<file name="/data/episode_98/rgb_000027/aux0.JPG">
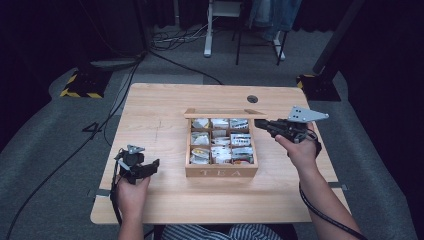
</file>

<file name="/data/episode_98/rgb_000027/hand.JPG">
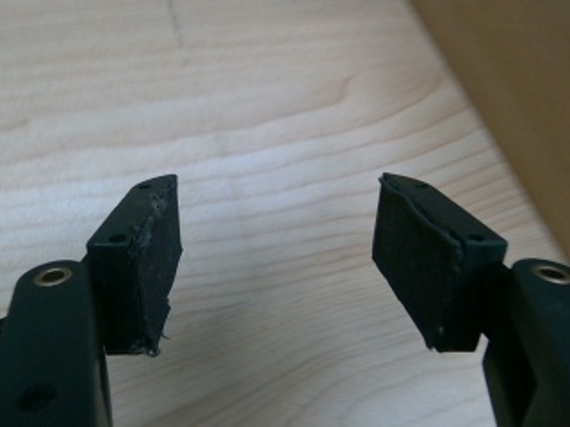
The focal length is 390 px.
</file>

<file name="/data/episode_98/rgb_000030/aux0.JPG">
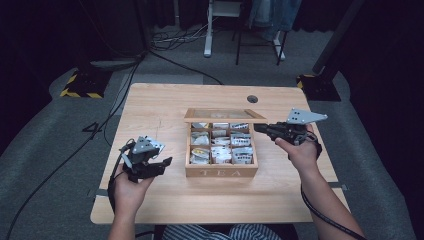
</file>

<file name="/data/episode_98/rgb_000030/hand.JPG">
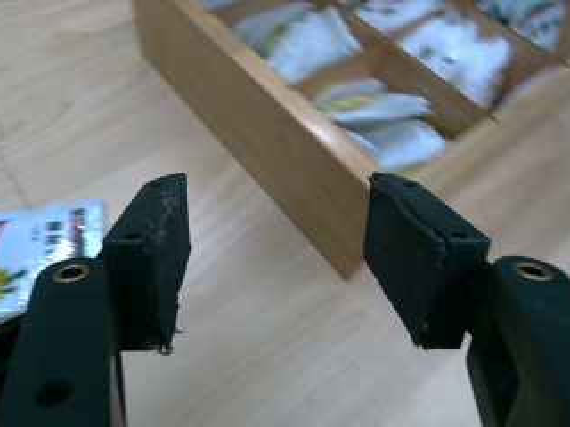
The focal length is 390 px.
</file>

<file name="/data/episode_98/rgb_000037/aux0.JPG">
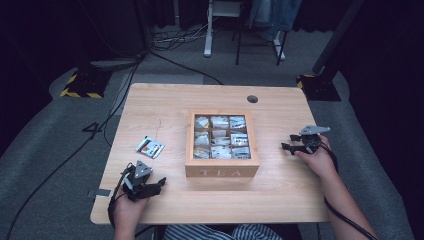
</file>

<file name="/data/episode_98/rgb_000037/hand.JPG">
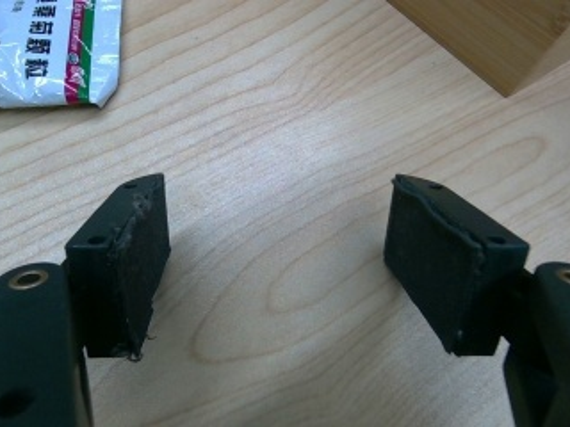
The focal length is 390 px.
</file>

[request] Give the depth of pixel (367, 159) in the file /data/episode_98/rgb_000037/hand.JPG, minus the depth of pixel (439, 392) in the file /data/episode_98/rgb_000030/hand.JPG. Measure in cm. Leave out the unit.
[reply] -7.4
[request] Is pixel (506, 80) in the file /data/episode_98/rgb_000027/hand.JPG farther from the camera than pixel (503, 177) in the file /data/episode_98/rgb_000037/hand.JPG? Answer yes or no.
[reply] yes
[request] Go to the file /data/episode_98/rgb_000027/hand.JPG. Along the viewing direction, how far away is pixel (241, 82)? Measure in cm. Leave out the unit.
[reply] 16.2
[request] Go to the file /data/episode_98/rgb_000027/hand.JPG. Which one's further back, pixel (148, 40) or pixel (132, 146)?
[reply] pixel (148, 40)
